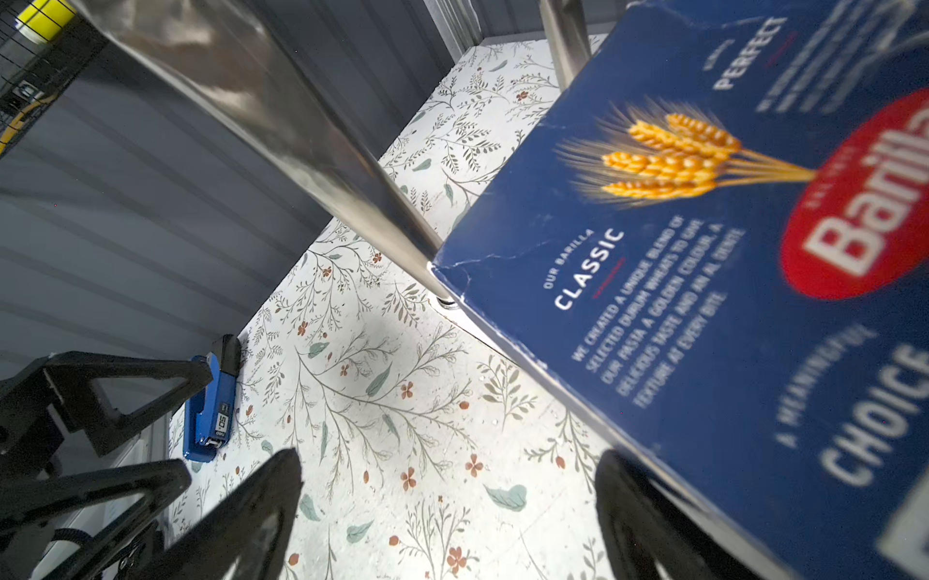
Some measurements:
tool tip to the wide dark blue Barilla box near (685, 256) along axis (metres): 0.012
the wide dark blue Barilla box near (685, 256) height off gripper centerline, wrist view (metres; use signs: + is down): -0.057
the wide dark blue Barilla box near (685, 256) side relative to gripper (left/right): right
